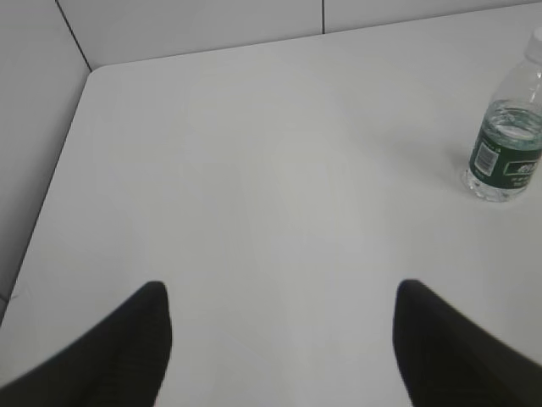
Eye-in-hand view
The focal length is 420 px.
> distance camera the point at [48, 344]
15.1 inches
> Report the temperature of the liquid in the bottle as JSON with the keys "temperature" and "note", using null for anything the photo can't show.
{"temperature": null, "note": "The liquid's temperature can't be told from the photo."}
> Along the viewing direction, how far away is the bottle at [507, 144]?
15.1 inches
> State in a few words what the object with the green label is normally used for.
Holding water for drinking
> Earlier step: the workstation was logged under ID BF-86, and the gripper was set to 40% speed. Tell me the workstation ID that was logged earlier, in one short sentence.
The workstation was logged under ID BF-86.
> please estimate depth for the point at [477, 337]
3.2 inches
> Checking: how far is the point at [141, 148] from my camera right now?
22.1 inches
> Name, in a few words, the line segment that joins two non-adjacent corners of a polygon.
A diagonal
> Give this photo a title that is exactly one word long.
Tabletop
